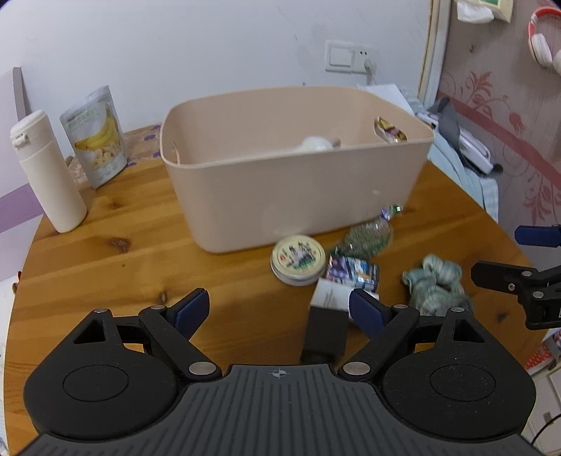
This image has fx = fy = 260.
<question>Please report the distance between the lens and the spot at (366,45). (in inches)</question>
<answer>It's 23.0 in away.</answer>
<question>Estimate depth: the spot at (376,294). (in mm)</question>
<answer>I'd say 230 mm.</answer>
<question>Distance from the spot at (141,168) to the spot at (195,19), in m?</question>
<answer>It comes to 0.364 m.</answer>
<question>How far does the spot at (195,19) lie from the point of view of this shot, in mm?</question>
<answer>Depth: 420 mm.</answer>
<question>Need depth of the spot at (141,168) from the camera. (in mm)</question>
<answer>Maybe 411 mm.</answer>
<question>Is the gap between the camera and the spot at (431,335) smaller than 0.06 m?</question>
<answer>No</answer>
